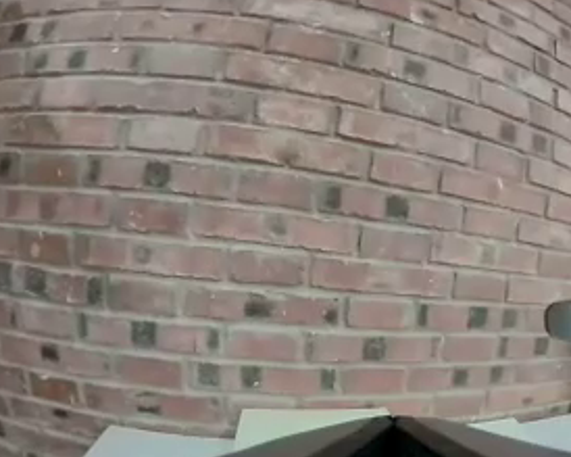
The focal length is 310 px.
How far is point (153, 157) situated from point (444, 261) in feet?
1.609

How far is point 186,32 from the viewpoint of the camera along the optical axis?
0.491 m

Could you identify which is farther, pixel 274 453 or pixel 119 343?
pixel 119 343

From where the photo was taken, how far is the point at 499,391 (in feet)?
1.543

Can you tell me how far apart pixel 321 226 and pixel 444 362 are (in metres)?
0.328

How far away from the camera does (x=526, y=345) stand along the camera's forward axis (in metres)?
0.470

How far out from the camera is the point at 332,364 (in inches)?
18.90

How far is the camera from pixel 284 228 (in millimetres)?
484

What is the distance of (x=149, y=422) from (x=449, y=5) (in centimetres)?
90.8

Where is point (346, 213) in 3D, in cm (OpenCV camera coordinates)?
(9.2, -2.4, 48.1)

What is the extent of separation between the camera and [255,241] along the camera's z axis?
1.589 feet

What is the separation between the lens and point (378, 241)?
1.574 ft

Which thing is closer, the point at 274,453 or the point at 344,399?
the point at 274,453

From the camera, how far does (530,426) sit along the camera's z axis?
43.9 cm

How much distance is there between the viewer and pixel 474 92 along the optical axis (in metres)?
0.477

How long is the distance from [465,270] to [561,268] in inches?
9.71

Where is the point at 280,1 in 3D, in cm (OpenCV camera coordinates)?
(-3.1, -37.4, 48.7)

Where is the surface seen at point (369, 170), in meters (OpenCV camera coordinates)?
(0.127, -0.094, 0.481)

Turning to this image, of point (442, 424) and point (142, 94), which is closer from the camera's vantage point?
point (442, 424)

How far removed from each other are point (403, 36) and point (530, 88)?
0.914ft

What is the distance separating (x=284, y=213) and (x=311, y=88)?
199 mm
